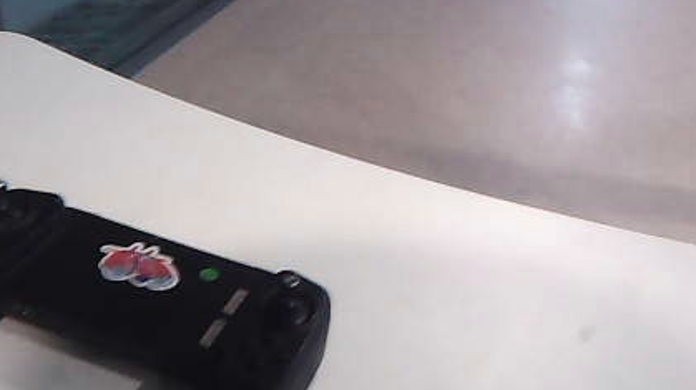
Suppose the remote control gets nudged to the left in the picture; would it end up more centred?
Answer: No.
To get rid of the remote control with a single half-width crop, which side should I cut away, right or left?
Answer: Left.
